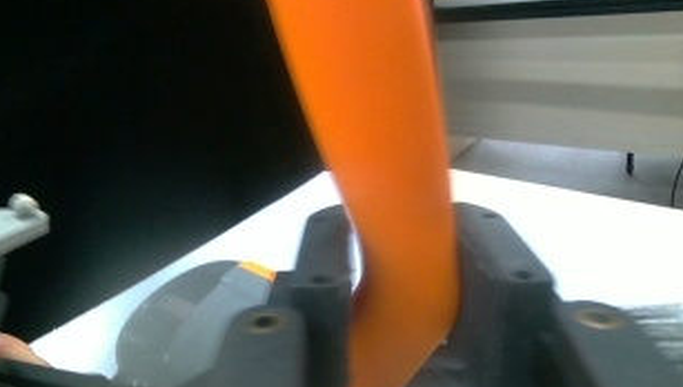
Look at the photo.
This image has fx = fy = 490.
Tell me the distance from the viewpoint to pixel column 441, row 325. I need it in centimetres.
8.9 centimetres from the camera.
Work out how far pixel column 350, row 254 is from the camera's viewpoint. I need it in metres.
Approximately 0.085 metres.
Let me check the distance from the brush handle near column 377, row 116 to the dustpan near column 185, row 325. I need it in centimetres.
Just about 35.1 centimetres.
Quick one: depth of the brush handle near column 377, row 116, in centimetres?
Its depth is about 7.7 centimetres.
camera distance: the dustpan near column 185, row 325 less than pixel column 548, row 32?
yep
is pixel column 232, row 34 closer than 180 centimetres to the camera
yep
